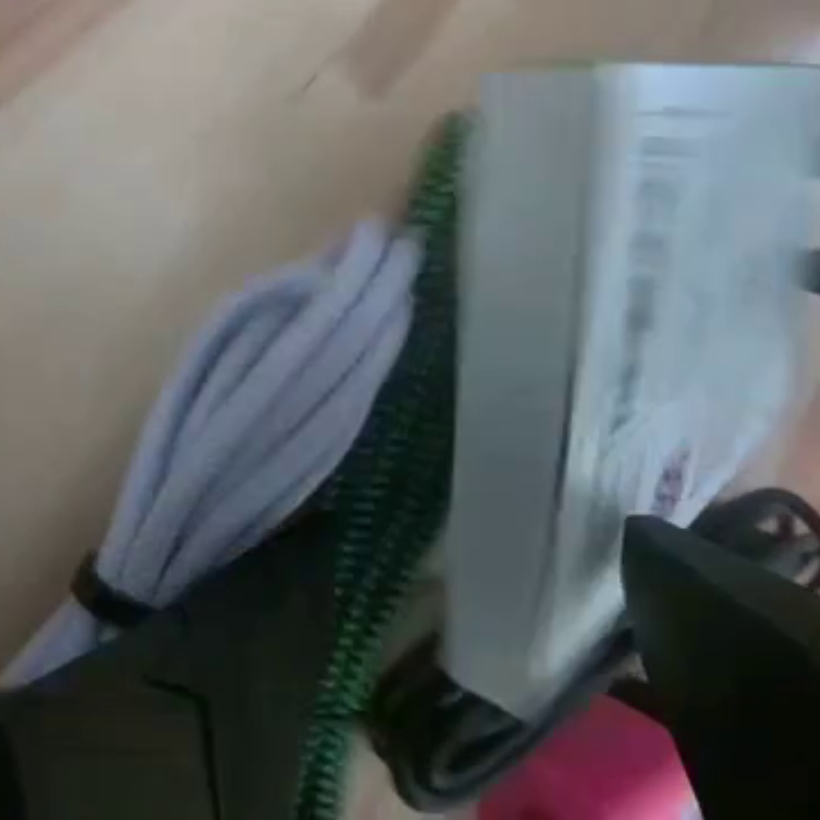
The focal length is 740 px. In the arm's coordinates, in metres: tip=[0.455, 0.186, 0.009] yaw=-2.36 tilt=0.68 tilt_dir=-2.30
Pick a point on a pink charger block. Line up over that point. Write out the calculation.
Pink charger block: pixel (602, 773)
Going straight down, the gripper lands at: (482, 539)
Error right in the picture: about 0.038 m
Error up in the picture: about -0.067 m
Picture right, in the arm's axes = (cos(yaw), sin(yaw)) = (cos(-2.36), sin(-2.36)) = (-0.710, -0.704)
Picture up, in the arm's axes = (-sin(yaw), cos(yaw)) = (0.704, -0.710)
Move = error right * picture right + error up * picture up = 0.038 * (-0.710, -0.704) + (-0.067) * (0.704, -0.710) = (-0.074, 0.021) m
Target = tip + move = (0.455, 0.186) + (-0.074, 0.021) = (0.381, 0.207) m
Length of the move = sqrt((-0.074)^2 + 0.021^2) = 0.077 m
Lined up before moving (within 0.02 m)? 0.077 >= 0.02, so no
